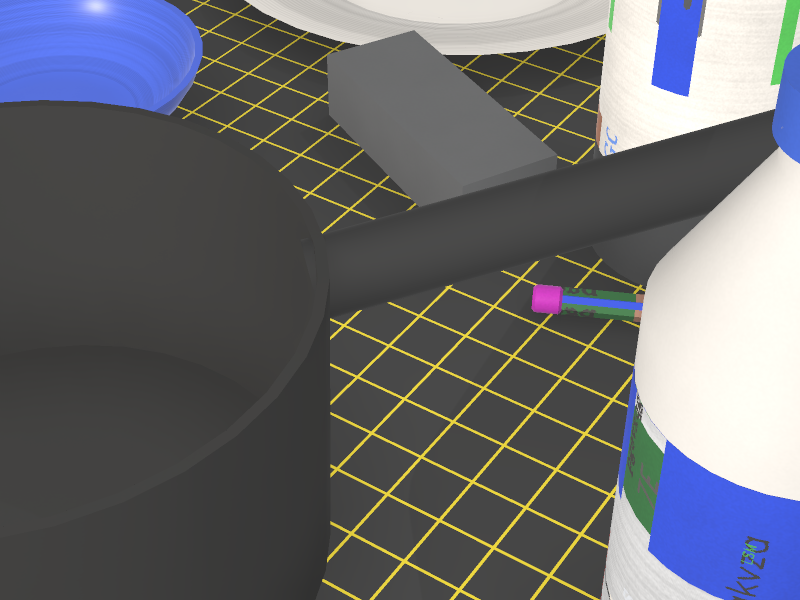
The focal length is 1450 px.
What's the length of the vector from the block near (428, 120) to the spot at pixel (667, 497) (m)? Format: JSON Answer: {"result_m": 0.264}
distance camera the spot at pixel (768, 261)
I need it in m. Format: JSON Answer: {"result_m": 0.269}
Quick one: how much further out is the spot at pixel (2, 360) than the spot at pixel (766, 369) (m)? Format: JSON Answer: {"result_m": 0.201}
For my depth test, please say which of the spot at pixel (736, 167) and the block near (428, 120) is the farther object. Format: JSON Answer: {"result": "block near (428, 120)"}
How much distance separates the camera from the spot at pixel (330, 114) (m)? Format: JSON Answer: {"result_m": 0.592}
Find the distance between the spot at pixel (445, 174) and the camera. I need it in m. Format: JSON Answer: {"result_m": 0.515}
